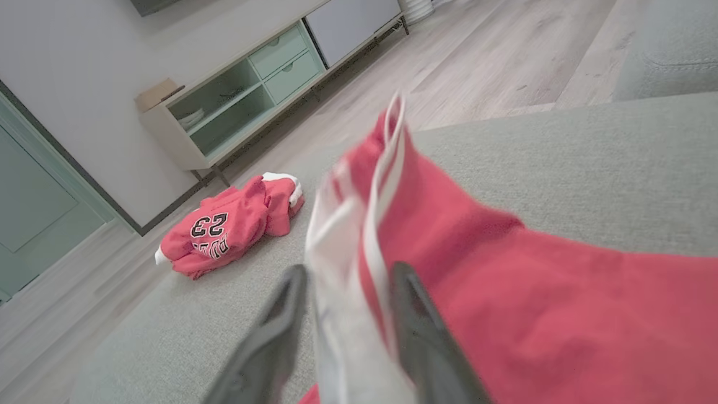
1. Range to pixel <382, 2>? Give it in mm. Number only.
2696
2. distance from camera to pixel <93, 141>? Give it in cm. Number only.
178.7
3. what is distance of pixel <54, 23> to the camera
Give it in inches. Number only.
65.2
